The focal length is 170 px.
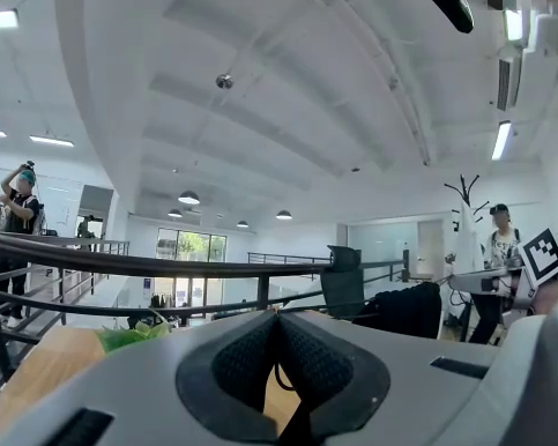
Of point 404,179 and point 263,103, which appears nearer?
point 263,103

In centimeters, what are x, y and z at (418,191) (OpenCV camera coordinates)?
(358.8, -82.4, 378.0)

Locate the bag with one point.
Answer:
(402, 311)

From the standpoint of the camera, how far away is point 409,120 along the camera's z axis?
7.876 feet

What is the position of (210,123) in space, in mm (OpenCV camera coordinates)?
(-1415, -2110, 3224)

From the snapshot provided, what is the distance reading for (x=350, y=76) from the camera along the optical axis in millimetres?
2083

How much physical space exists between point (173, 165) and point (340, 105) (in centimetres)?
444.9

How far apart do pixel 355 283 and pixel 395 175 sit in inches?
175.76

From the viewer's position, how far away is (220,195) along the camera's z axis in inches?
247.88

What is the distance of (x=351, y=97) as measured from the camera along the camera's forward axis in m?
2.482

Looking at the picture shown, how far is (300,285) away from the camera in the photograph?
5112 mm

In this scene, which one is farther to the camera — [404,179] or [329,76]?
[404,179]

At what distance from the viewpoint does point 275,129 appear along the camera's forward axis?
3.619 metres

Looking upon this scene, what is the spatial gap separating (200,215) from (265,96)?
4926mm

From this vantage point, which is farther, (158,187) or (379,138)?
(158,187)

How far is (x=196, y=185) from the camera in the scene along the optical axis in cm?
540.3

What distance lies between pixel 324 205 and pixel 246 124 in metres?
3.453

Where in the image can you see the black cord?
[277, 376]

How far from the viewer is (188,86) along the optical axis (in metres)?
2.323
